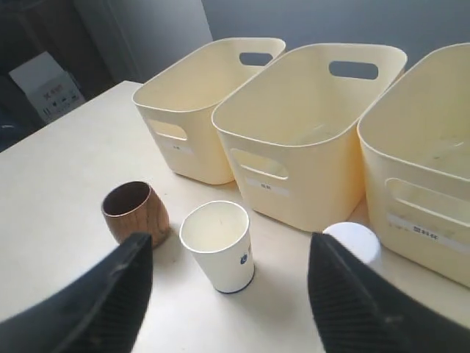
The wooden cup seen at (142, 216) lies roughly 34.8 cm from the fingertips.
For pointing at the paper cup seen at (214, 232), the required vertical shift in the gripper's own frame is down.
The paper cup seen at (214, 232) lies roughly 31.1 cm from the fingertips.
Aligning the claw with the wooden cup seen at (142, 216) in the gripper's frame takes 10.8 cm left and 14.9 cm down.
